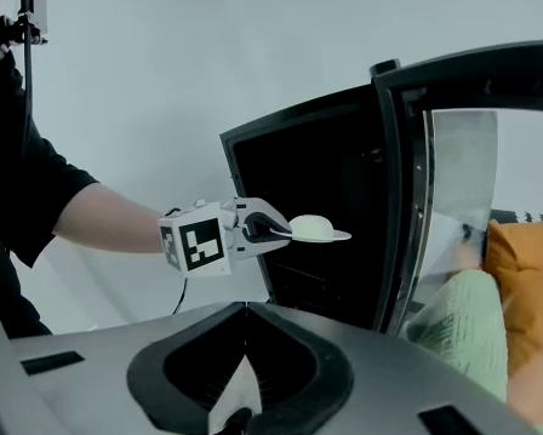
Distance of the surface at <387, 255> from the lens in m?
roughly 0.230 metres
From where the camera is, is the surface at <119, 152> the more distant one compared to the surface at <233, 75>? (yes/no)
no
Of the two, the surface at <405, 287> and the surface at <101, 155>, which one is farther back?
the surface at <101, 155>
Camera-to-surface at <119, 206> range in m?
roughly 0.228 metres
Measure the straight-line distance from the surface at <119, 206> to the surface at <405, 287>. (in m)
roughly 0.451 metres
